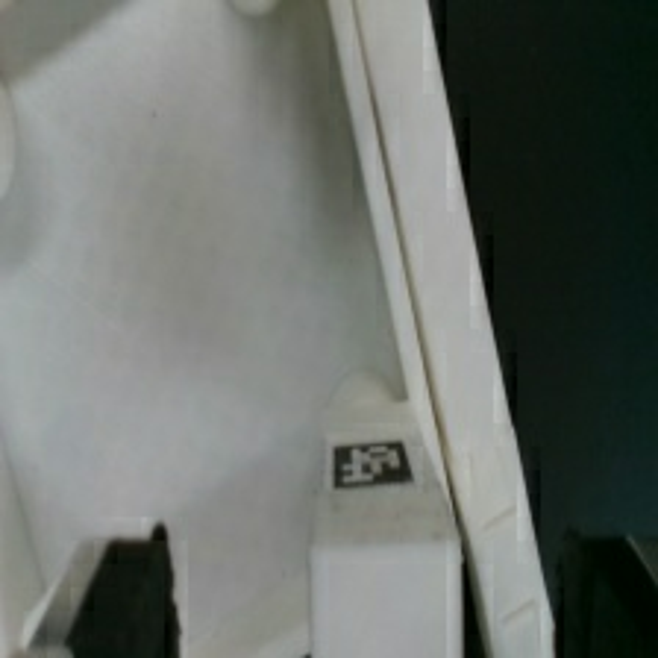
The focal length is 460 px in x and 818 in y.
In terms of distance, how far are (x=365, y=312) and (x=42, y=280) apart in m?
0.122

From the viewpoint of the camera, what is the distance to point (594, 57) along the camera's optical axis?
0.554ft

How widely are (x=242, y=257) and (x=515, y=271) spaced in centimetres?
10.3

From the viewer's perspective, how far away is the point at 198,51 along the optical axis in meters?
0.168

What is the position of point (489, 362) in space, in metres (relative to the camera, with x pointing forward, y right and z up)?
(0.149, 0.050, -0.007)

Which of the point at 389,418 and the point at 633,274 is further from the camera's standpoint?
the point at 633,274

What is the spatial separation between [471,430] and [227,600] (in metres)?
0.103

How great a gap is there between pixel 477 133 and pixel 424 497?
97 millimetres

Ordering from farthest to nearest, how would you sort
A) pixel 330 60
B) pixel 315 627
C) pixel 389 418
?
pixel 330 60 > pixel 389 418 > pixel 315 627

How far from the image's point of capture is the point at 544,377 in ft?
0.585

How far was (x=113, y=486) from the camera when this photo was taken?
18.3cm

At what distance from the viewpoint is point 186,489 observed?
182mm

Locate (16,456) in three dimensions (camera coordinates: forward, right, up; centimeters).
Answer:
(18.3, -12.5, -2.9)

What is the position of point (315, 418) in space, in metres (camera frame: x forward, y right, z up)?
(0.179, -0.007, -0.021)

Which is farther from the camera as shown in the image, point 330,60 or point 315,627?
point 330,60

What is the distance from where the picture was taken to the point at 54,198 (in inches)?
6.80

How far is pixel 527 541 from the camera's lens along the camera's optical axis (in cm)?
15.4

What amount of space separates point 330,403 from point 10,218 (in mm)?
126

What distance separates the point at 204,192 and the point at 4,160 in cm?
7.2

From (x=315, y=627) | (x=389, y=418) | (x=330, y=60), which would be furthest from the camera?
(x=330, y=60)

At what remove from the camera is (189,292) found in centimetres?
17.6

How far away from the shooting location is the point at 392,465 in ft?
0.390

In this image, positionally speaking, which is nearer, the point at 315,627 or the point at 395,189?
the point at 315,627
